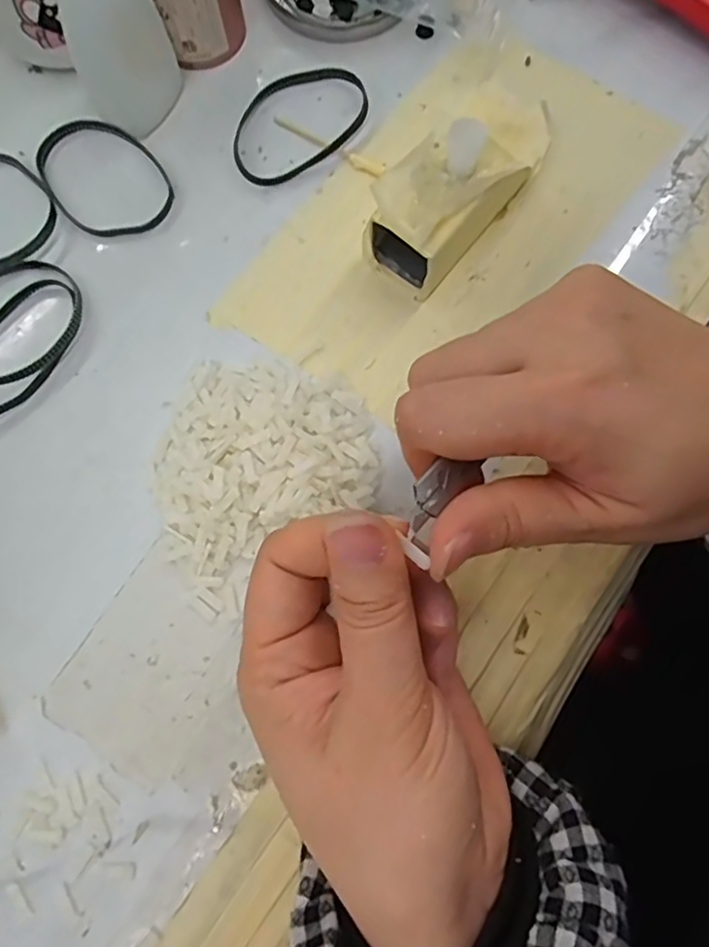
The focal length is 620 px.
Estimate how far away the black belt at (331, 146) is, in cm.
28.3
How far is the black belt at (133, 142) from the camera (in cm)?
27.7
